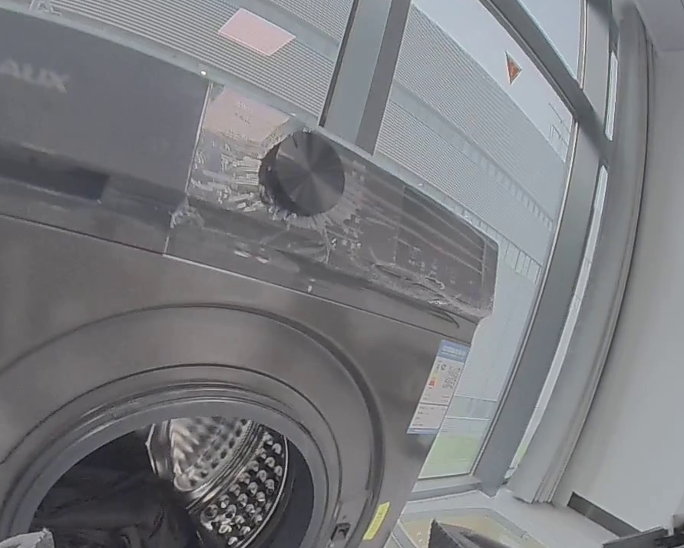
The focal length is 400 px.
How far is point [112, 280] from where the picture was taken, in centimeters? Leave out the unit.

21.2

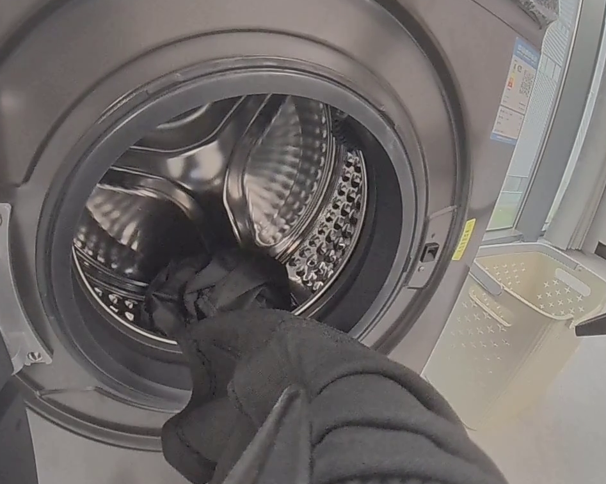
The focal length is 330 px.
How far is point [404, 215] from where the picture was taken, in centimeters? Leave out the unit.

29.9

